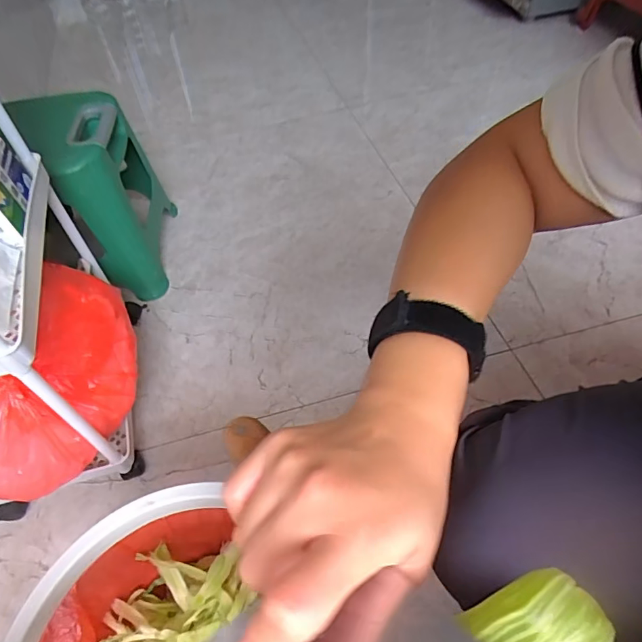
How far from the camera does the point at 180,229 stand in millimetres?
999

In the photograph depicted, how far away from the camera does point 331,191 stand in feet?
3.196

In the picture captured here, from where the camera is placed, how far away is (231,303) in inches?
32.04

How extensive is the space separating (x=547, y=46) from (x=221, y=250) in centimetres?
98.9

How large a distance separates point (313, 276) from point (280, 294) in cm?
7.1

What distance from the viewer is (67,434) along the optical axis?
494 mm

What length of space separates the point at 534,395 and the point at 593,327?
16.4cm

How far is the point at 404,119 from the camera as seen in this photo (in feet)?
3.744

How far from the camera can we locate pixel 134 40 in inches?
89.38

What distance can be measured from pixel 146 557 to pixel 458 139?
1111 millimetres

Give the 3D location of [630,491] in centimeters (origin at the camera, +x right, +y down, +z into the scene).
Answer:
(19.9, 11.1, 29.7)

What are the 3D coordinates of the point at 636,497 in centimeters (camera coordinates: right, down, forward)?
(20.3, 11.4, 29.6)

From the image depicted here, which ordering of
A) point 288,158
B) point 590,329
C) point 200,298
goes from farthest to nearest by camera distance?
point 288,158 → point 200,298 → point 590,329

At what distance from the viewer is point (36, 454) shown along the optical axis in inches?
19.01

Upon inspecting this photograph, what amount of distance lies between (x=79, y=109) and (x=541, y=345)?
83.3 centimetres

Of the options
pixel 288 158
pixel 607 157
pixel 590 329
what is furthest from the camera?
pixel 288 158

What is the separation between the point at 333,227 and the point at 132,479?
589 millimetres

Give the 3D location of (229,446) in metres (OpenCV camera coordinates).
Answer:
(-0.051, 0.070, 0.245)

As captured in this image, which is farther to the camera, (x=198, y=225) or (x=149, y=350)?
(x=198, y=225)

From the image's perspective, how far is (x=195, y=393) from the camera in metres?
0.698

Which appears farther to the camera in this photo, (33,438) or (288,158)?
(288,158)

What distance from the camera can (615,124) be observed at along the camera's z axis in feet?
0.788
